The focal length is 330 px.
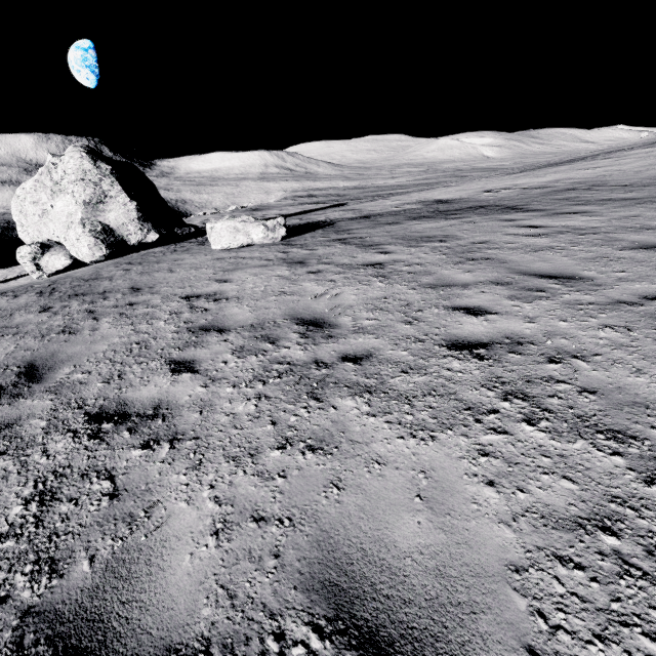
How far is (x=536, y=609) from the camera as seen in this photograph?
163 cm

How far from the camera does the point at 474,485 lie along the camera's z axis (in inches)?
89.5

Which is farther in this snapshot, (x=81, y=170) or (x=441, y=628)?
(x=81, y=170)

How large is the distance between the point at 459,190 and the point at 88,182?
20.2 metres

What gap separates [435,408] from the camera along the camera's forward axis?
9.87 feet

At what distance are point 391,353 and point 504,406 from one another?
1398mm

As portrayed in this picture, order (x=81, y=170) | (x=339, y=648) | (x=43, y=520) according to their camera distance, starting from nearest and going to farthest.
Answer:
(x=339, y=648)
(x=43, y=520)
(x=81, y=170)

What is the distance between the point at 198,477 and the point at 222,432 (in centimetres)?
50

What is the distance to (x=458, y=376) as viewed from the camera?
11.1 feet

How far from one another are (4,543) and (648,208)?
535 inches

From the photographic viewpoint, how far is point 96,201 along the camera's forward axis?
16328 millimetres

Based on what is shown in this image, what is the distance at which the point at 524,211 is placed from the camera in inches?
430

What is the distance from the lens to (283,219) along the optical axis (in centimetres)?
1298

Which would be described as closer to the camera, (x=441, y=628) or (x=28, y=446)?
(x=441, y=628)

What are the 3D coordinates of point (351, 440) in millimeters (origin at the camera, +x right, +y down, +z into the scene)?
(196, 956, 2793)

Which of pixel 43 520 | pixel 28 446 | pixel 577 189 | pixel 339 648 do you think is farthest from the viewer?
pixel 577 189

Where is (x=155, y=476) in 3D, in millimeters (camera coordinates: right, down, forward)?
(-1431, 1227, 2717)

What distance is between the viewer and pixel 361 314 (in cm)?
516

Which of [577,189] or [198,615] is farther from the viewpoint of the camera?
[577,189]

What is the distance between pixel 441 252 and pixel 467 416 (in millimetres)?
5670

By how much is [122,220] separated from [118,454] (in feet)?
56.6

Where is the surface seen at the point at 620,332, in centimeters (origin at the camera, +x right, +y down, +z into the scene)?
(332, 5, 372)

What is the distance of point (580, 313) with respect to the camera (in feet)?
13.9
